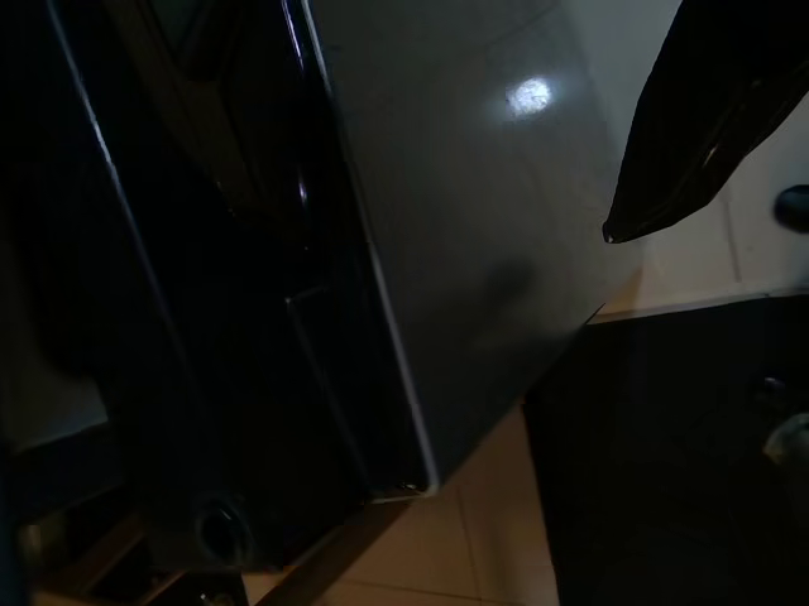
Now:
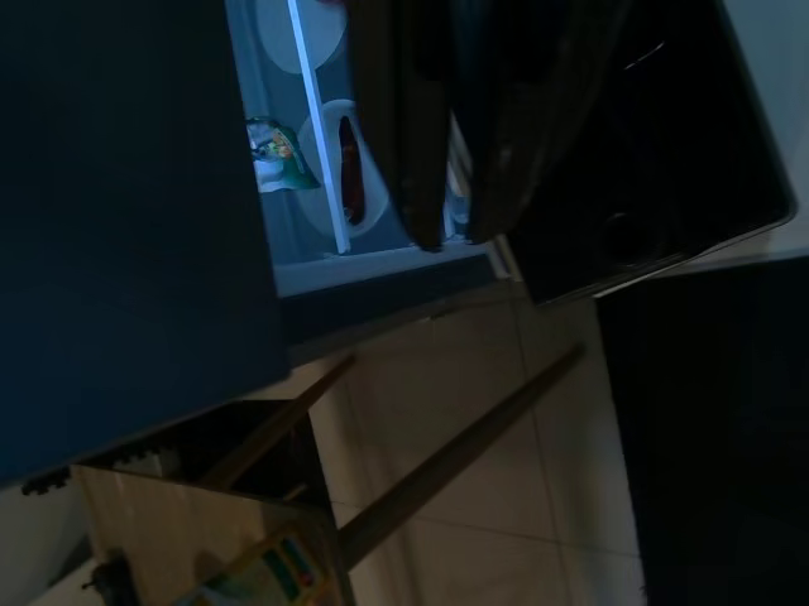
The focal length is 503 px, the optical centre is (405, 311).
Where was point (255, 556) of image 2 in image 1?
out of view
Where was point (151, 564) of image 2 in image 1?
out of view
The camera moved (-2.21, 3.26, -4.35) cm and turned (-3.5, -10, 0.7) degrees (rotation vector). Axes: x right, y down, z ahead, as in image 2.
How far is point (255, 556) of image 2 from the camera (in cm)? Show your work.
Same point in image 1: out of view, so can't triangulate
Depth: about 53.9 cm
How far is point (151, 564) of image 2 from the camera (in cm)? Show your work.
Same point in image 1: out of view, so can't triangulate
Depth: about 88.7 cm
